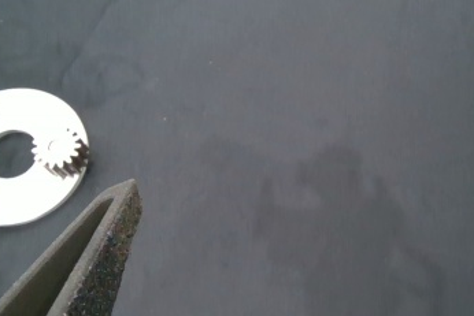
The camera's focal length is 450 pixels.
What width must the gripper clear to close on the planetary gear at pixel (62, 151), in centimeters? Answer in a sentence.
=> The width across the planetary gear at pixel (62, 151) works out to 4.6 centimeters.
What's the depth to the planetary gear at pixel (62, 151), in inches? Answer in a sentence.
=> The distance between the lens and the planetary gear at pixel (62, 151) is 15.5 inches.
